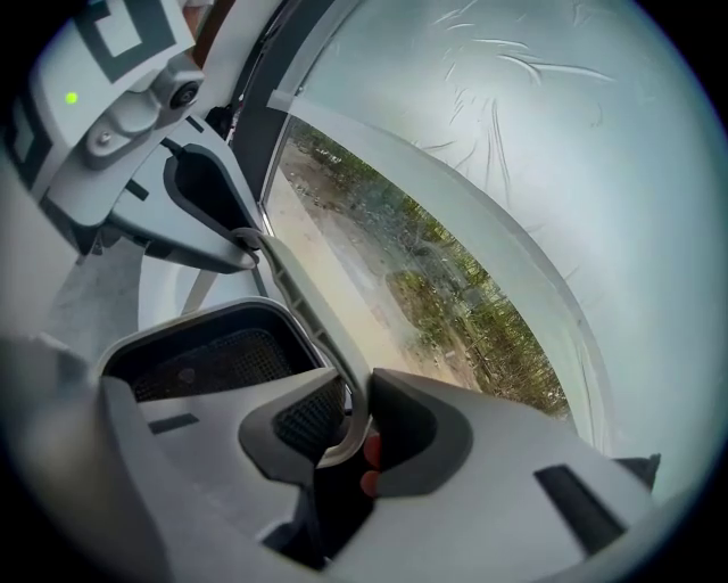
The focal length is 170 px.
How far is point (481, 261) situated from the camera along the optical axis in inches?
5.42

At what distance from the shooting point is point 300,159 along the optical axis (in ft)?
1.478

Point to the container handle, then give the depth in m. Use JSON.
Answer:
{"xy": [307, 313], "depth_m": 0.103}

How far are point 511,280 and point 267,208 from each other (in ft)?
2.422

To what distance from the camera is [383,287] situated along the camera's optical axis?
0.460 metres

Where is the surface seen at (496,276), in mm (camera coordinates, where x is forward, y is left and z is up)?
(131, -120, 11)

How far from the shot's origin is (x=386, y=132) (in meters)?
0.170

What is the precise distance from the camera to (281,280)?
110 mm

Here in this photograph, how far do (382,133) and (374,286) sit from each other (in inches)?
14.31

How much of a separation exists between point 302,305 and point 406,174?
17.5cm

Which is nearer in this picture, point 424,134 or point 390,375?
point 390,375

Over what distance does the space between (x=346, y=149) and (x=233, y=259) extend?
9.31 inches

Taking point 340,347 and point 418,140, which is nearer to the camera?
point 340,347

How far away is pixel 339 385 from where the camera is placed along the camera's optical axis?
0.094m

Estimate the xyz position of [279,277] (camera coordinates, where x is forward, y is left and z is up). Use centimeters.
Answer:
(11.0, 5.7, 0.8)

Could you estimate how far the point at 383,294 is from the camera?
0.463 metres

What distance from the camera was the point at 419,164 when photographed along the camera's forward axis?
0.156 metres

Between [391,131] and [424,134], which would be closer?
[424,134]
